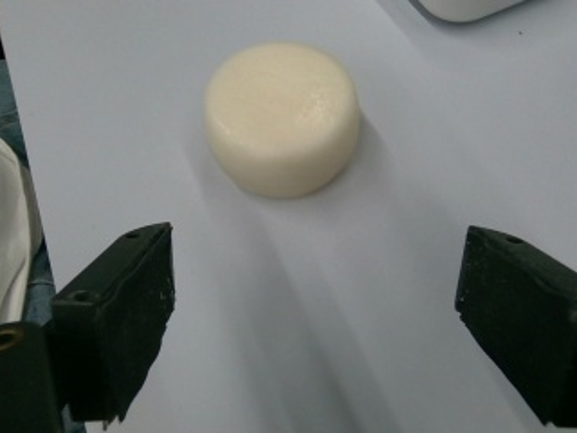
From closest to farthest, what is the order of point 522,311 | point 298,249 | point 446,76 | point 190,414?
point 522,311 < point 190,414 < point 298,249 < point 446,76

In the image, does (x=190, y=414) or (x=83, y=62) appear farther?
(x=83, y=62)

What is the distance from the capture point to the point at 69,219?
0.18 meters

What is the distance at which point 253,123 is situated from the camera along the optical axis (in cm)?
14.9

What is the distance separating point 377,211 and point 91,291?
0.13m

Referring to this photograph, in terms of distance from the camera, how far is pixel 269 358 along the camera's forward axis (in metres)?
0.15

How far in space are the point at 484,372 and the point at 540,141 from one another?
0.11 meters

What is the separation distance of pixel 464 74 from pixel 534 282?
0.518 ft

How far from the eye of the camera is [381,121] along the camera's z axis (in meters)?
0.19

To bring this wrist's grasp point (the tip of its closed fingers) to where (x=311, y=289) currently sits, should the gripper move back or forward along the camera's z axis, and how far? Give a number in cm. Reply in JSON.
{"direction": "forward", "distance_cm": 4.6}

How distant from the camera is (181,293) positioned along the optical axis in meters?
0.16

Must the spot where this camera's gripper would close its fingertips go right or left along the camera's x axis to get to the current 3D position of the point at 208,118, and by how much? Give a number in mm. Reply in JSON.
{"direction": "left", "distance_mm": 38}

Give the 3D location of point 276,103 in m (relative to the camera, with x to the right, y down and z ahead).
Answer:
(-0.005, -0.044, 0.152)

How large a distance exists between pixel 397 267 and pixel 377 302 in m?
0.02

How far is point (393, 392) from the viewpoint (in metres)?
0.14

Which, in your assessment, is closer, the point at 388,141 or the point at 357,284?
the point at 357,284

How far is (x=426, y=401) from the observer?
14.1 cm

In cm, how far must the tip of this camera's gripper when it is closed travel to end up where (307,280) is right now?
5.2

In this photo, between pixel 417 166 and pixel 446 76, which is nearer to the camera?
pixel 417 166

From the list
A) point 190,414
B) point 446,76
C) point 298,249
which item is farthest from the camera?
point 446,76

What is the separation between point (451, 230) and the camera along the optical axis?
16.6 cm

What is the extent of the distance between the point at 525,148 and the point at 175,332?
6.80 inches

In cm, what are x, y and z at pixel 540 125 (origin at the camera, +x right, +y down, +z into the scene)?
(11.7, -4.2, 18.5)

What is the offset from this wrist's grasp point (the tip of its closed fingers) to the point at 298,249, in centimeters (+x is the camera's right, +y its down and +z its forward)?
(-0.1, 0.8, 5.3)

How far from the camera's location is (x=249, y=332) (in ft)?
0.50

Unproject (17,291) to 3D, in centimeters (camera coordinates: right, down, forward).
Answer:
(-18.0, 5.0, 25.3)

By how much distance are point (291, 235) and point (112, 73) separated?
0.14 metres
